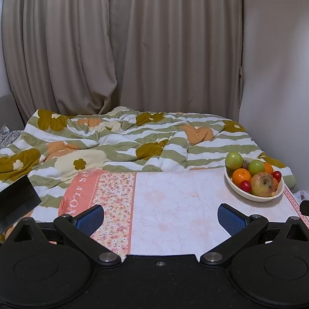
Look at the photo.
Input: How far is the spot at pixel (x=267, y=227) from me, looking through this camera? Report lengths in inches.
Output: ~3.2 in
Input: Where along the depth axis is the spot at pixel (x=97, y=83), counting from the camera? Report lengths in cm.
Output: ~130.5 cm
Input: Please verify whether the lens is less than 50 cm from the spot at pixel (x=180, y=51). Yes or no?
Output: no
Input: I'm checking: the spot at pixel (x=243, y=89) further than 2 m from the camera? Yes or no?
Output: no
